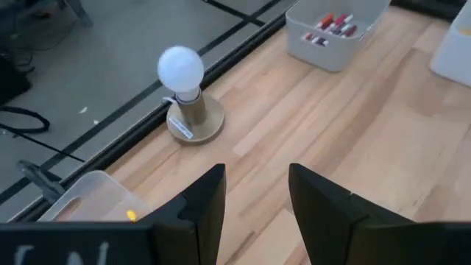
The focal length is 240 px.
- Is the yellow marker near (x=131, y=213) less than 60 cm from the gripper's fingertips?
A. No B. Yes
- B.
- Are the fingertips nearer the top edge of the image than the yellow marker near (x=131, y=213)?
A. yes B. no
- A.
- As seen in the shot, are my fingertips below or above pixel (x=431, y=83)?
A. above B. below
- B.
